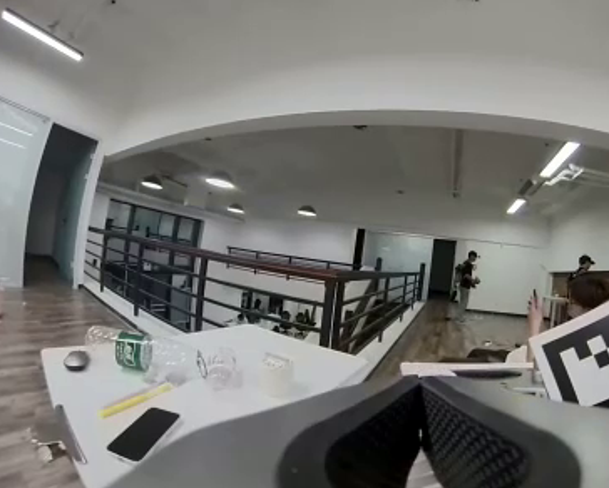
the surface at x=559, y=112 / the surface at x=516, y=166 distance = 10.8 ft.
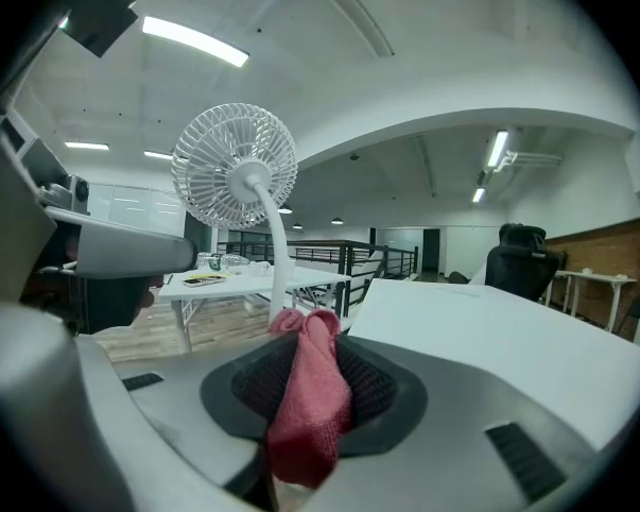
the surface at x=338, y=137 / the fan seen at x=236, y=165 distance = 6.5 ft.
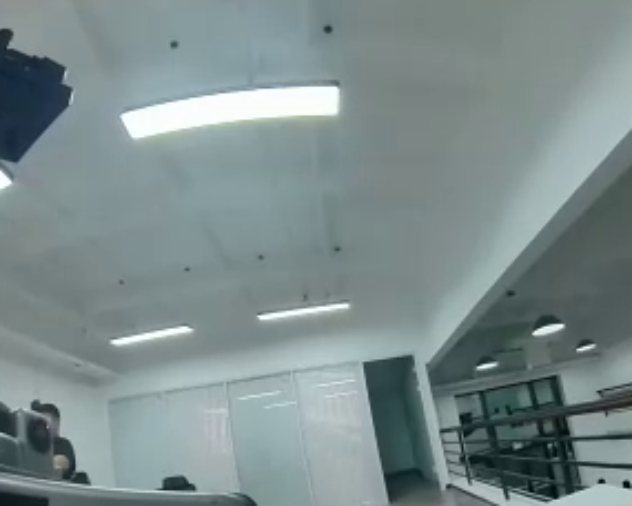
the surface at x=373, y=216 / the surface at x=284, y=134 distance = 4.8 ft.
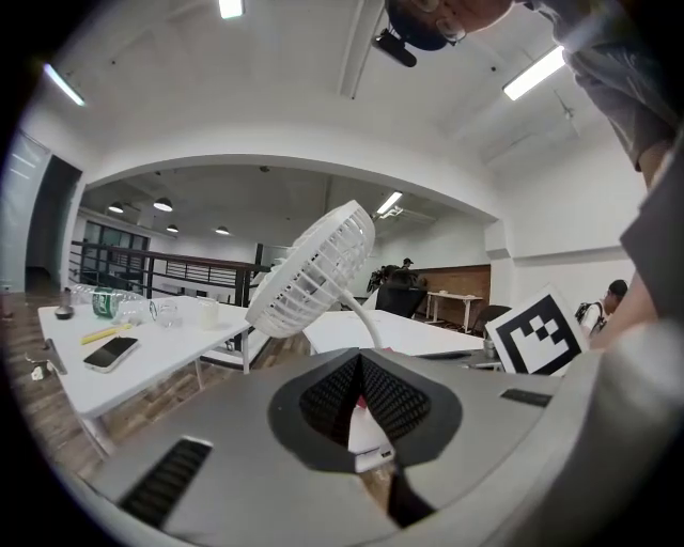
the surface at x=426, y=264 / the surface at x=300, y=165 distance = 12.8 ft.
